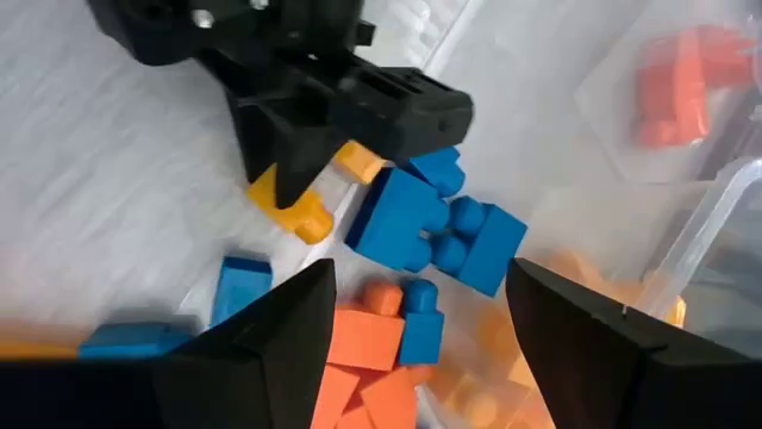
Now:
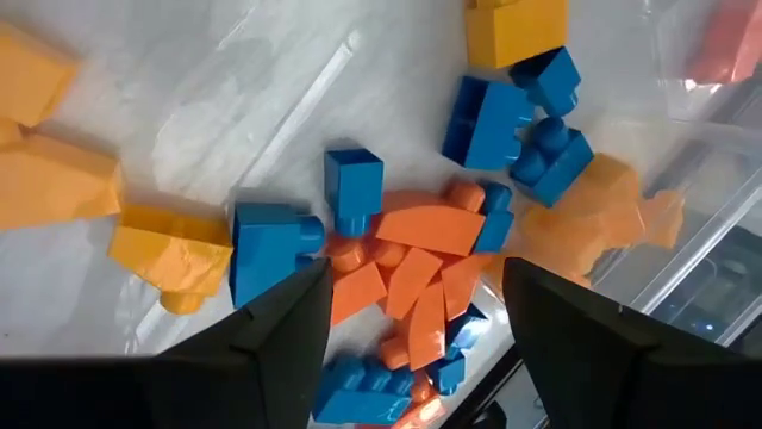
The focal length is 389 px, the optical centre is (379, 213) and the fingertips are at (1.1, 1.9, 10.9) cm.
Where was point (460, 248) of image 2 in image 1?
[378, 361]
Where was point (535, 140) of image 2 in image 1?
[451, 224]
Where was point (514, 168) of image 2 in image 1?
[435, 259]
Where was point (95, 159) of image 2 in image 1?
out of view
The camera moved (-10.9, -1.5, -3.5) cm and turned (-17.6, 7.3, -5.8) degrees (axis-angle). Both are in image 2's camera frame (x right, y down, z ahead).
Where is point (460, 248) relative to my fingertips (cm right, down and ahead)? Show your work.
In image 1: (378, 361)
Lens distortion: small
With the camera's turn undone = (378, 361) rotated by (17.6, -7.3, 5.8) degrees = (321, 233)
Disparity in x = 321 - 460 = -139 px
Pixels from centre = 321 - 379 = -58 px
Depth = (focal length · move right - pixels from centre · move ahead) / disparity = (389 · (-10.9) - (-58) · (-3.5)) / (-139) = (-4240.1 - 203) / (-139) = -4443.1 / (-139) = 32.0 cm
Right of the camera = (x - centre x) · depth / focal length = (460 - 379) · 32.0 / 389 = 6.7 cm
Down from the camera = (y - centre y) · depth / focal length = (248 - 213) · 32.0 / 389 = 2.9 cm
Offset = (right, down, depth) - fingertips = (6.7, 2.9, 32.0) - (1.1, 1.9, 10.9) = (5.6, 1.0, 21.1) cm
Between the fingers? no
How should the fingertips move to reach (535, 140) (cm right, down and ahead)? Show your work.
In image 1: (451, 224)
Lens distortion: small
With the camera's turn undone = (451, 224) rotated by (17.6, -7.3, 5.8) degrees = (407, 107)
Disparity in x = 407 - 535 = -128 px
Pixels from centre = 407 - 379 = 28 px
Depth = (focal length · move right - pixels from centre · move ahead) / disparity = (389 · (-10.9) - 28 · (-3.5)) / (-128) = (-4240.1 - (-98)) / (-128) = -4142.1 / (-128) = 32.4 cm
Right of the camera = (x - centre x) · depth / focal length = (535 - 379) · 32.4 / 389 = 13.0 cm
Down from the camera = (y - centre y) · depth / focal length = (140 - 213) · 32.4 / 389 = -6.1 cm
Offset = (right, down, depth) - fingertips = (13.0, -6.1, 32.4) - (1.1, 1.9, 10.9) = (11.9, -8.0, 21.5) cm
Between the fingers? no
